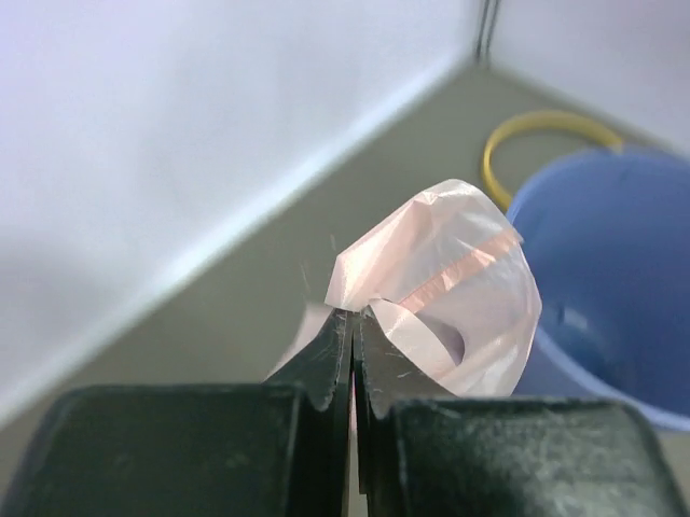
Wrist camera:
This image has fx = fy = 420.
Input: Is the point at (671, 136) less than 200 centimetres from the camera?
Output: Yep
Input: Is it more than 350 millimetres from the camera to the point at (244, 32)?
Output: Yep
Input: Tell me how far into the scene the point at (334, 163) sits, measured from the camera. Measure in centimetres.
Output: 78.2 centimetres
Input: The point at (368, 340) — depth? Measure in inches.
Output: 4.2 inches
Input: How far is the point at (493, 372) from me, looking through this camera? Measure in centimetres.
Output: 15.9 centimetres
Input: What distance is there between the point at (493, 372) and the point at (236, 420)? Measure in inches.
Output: 5.7 inches
